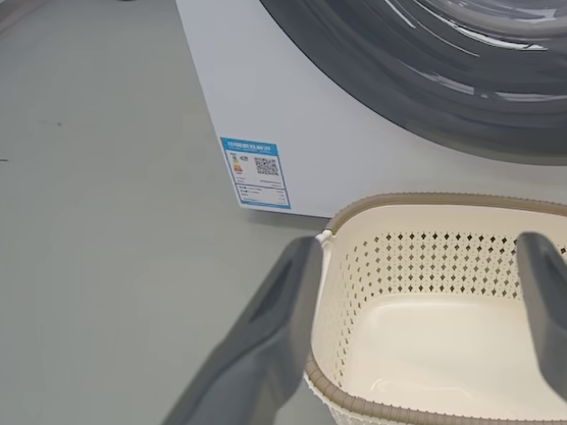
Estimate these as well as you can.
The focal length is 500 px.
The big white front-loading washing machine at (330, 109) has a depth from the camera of 0.482 metres.
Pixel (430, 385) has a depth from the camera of 0.473 metres.
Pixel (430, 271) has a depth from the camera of 0.505 metres.
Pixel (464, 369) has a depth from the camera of 0.475 metres.
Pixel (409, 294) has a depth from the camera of 0.528 metres.
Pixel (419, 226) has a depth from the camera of 0.465 metres.
